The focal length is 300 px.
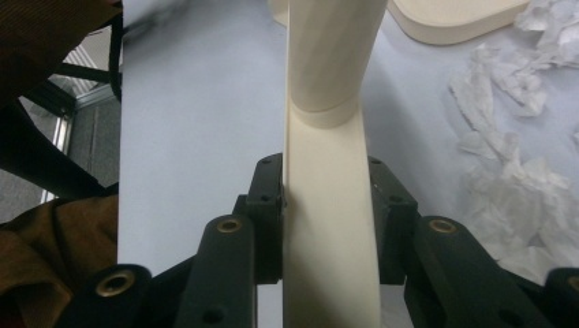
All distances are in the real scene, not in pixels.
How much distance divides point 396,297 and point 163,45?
0.939 ft

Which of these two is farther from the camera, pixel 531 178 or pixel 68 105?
pixel 68 105

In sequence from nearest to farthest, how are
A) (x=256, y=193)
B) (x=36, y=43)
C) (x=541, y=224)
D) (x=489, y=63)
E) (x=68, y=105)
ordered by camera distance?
(x=256, y=193), (x=541, y=224), (x=489, y=63), (x=36, y=43), (x=68, y=105)

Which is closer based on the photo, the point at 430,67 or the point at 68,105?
the point at 430,67

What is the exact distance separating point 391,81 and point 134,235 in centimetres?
20.2

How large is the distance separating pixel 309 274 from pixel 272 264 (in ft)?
0.034

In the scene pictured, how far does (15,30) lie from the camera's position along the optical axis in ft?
0.763

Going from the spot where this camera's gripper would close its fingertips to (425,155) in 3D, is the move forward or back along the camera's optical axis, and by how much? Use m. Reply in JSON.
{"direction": "forward", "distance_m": 0.061}

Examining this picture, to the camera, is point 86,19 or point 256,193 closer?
point 256,193

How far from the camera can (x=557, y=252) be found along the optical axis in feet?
0.429

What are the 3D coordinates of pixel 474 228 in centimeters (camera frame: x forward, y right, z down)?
(14.9, 9.4, 3.3)

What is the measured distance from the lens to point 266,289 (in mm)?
164

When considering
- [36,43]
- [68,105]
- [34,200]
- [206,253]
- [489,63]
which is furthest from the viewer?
[68,105]

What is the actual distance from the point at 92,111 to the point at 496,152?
1482 mm

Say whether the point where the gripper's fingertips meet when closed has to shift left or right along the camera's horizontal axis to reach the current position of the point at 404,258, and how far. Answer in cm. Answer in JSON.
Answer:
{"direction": "right", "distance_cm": 2.2}

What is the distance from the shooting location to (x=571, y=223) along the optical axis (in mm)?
141

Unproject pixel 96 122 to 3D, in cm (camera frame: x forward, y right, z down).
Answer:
(123.3, -80.6, -17.3)

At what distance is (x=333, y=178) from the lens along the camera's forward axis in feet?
0.296

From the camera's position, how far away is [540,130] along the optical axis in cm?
16.3

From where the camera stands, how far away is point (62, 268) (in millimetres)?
270

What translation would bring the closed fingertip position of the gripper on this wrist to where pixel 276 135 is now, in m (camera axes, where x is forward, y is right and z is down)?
(0.092, -0.017, -0.026)

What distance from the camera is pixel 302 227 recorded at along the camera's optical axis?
84 millimetres

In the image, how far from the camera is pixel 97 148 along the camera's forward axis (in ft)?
3.817

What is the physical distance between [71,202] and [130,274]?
34.6 centimetres

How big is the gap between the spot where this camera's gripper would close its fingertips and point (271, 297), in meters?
0.084

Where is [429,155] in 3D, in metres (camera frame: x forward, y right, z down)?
(0.172, 0.082, -0.005)

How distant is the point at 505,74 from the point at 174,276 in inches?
8.39
